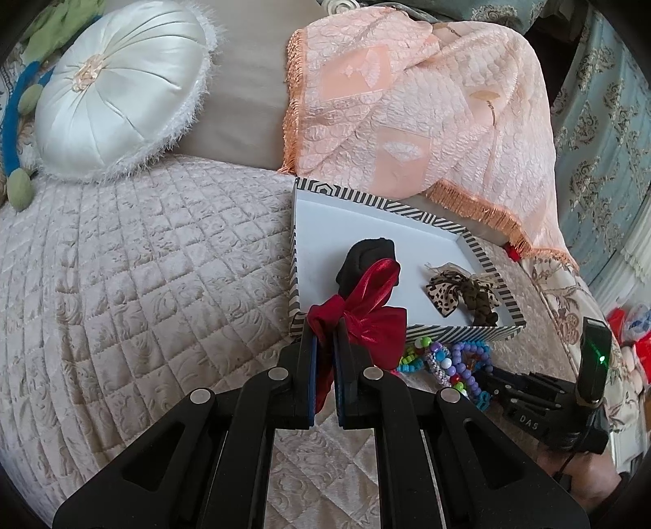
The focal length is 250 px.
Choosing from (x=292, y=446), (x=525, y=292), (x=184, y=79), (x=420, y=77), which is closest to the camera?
(x=292, y=446)

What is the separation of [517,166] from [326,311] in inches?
23.27

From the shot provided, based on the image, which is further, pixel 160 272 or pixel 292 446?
pixel 160 272

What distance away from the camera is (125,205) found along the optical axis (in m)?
0.24

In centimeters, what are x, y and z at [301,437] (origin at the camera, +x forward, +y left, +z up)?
(13.9, 1.4, -11.4)

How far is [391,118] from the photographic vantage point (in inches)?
14.93

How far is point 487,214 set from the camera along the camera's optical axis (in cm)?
47.0

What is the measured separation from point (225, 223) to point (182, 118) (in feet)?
0.62

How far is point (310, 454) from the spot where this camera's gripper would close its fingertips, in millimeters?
89

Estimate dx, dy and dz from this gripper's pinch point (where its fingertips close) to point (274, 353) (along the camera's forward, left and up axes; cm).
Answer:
(5.3, 3.7, -3.3)

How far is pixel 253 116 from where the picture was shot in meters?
0.39

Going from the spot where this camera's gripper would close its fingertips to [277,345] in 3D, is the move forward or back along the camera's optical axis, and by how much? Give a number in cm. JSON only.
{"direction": "forward", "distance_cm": 5.9}

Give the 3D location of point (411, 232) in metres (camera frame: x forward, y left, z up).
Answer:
(0.391, -0.146, 0.055)

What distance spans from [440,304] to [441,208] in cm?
28.0

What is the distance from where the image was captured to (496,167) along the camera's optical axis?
40.8 centimetres

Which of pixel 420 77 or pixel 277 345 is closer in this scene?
pixel 277 345

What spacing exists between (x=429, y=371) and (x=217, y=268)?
0.23 meters

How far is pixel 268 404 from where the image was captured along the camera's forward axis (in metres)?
0.06

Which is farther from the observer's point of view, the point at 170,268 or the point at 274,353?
the point at 170,268

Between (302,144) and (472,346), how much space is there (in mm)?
402

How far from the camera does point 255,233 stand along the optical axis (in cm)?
28.0

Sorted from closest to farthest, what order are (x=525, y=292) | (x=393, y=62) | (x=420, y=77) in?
(x=393, y=62), (x=420, y=77), (x=525, y=292)

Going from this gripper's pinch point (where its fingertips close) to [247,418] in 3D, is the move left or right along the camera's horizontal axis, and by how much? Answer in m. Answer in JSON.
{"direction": "left", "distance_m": 0.020}

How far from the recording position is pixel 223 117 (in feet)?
1.27

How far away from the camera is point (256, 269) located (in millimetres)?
242

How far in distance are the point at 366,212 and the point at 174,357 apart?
0.32 metres

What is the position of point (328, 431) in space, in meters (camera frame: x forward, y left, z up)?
(0.147, -0.005, -0.115)
